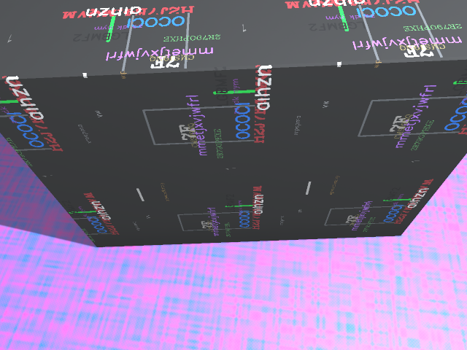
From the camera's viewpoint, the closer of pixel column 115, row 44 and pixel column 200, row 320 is pixel column 115, row 44.
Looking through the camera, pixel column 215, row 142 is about 7.0 in away.
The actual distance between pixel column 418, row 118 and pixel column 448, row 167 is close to 2.0 in.
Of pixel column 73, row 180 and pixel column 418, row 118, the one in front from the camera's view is pixel column 418, row 118.
